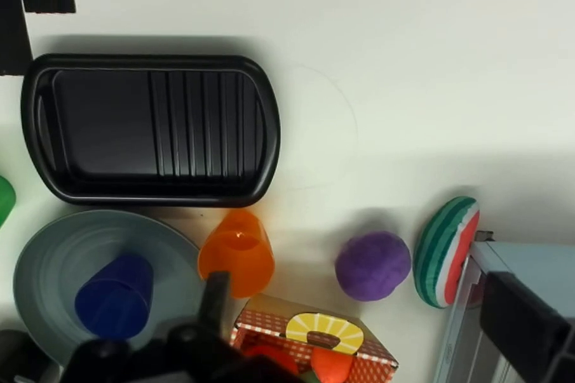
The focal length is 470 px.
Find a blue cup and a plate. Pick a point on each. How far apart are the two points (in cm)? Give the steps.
Blue cup: pixel (116, 297), depth ≈ 47.6 cm
Plate: pixel (54, 265), depth ≈ 55.7 cm
Offset in the image plane ≈ 10.4 cm
Depth offset = 55.7 - 47.6 = 8.1 cm
Distance = √(offset in the image plane² + depth offset²) = √(10.4² + 8.1²) = 13.2 cm
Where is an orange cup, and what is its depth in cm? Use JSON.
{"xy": [239, 256], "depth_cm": 52.6}
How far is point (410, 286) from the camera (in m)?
0.562
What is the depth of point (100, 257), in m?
0.557
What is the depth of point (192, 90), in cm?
47.2
